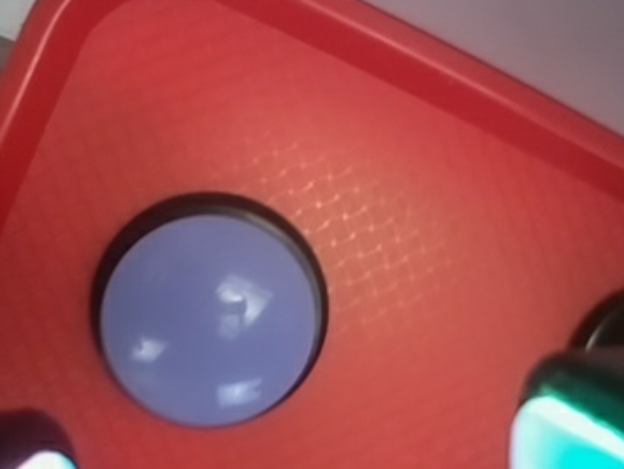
1. Are the camera and point (359, 468) more than 10 cm apart? True or false?
True
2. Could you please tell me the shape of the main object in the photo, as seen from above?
Round, like a circle
3. The purple button located at (210, 310) is how far from the camera?
18.9 cm
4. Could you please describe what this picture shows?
A round, glossy purple-blue object with a dark rim sits on a textured red tray, with parts of what look like gripper fingers at the lower corners.
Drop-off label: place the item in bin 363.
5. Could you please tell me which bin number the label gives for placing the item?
Bin 363
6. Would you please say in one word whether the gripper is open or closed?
Open
